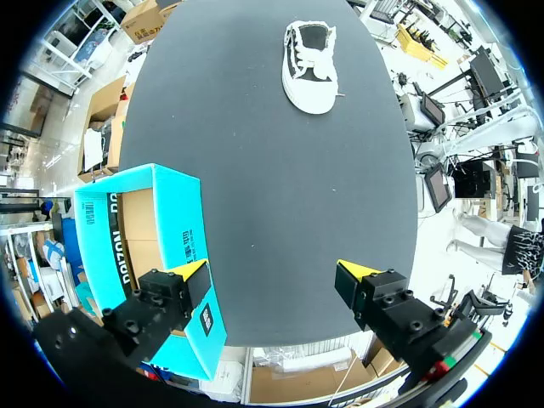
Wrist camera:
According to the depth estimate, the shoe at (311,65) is 0.243 m from the camera.
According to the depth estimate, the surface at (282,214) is 0.314 m from the camera.
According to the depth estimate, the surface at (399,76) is 1.079 m from the camera.
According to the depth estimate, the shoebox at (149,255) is 0.301 m from the camera.
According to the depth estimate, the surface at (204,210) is 0.310 m from the camera.
